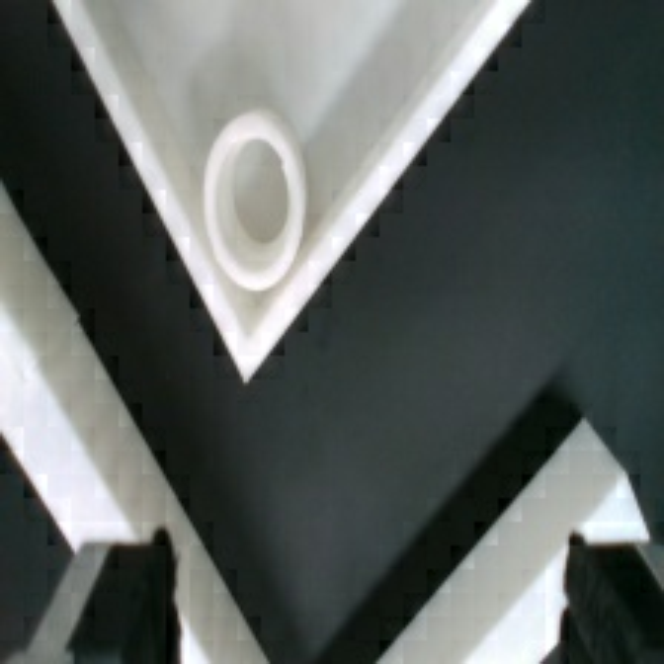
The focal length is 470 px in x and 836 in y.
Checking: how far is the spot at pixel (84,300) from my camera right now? The spot at pixel (84,300) has a depth from the camera of 19 cm.
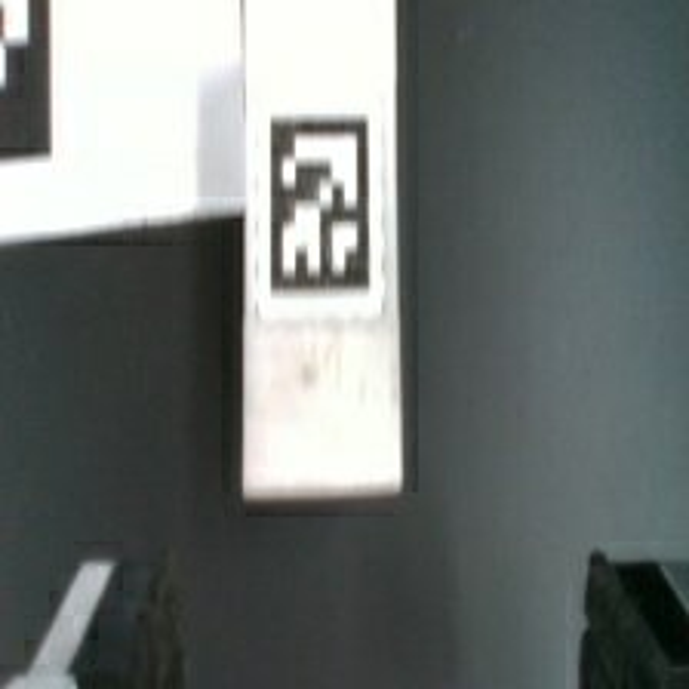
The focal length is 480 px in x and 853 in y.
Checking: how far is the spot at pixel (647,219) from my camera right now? The spot at pixel (647,219) has a depth from the camera of 13 cm.
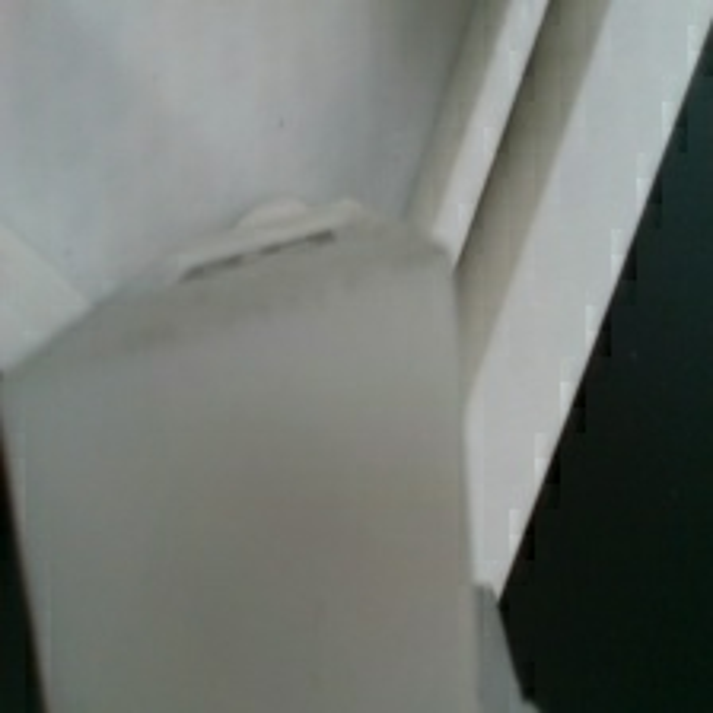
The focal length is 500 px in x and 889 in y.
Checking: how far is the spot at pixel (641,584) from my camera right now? The spot at pixel (641,584) has a depth from the camera of 15 cm.
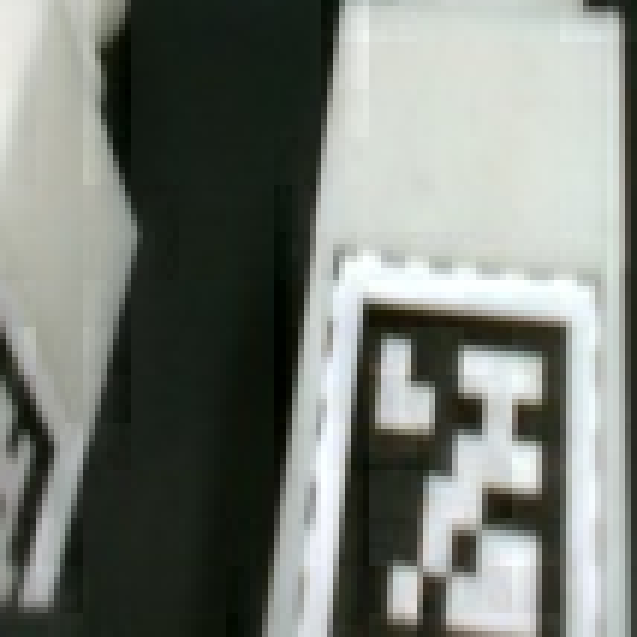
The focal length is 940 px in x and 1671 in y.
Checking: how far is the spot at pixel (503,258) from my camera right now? The spot at pixel (503,258) has a depth from the camera of 9 cm.
